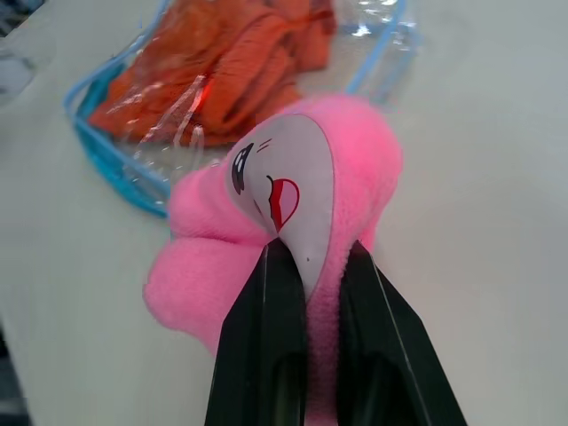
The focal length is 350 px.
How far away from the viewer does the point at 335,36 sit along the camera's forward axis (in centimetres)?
25.1

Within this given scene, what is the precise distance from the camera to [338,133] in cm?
8.1

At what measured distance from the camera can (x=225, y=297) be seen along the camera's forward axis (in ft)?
0.328

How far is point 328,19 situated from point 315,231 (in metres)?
0.228

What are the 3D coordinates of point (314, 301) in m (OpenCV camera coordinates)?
(0.006, 0.016, 0.065)

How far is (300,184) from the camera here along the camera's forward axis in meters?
0.079

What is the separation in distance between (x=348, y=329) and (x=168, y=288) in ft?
0.230

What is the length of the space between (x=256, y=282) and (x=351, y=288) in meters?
0.017

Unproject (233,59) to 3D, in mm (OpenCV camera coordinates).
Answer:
(-30, -100, 227)

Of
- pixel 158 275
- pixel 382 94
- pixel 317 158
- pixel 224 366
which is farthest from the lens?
pixel 382 94

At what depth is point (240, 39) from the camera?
232 millimetres

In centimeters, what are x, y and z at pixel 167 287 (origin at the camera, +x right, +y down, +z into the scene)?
(-3.6, 2.4, 11.1)

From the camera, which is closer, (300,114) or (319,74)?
(300,114)

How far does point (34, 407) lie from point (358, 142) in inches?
10.73

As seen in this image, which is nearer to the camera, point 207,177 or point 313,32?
point 207,177

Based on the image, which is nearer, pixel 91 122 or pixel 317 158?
pixel 317 158

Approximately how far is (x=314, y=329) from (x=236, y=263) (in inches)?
1.93

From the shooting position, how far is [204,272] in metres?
0.111

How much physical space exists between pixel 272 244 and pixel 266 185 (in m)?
0.020

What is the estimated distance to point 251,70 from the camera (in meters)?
0.223

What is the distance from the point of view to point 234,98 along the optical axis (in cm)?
22.3

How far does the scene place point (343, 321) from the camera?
61 mm

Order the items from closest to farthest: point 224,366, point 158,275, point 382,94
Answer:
point 224,366
point 158,275
point 382,94
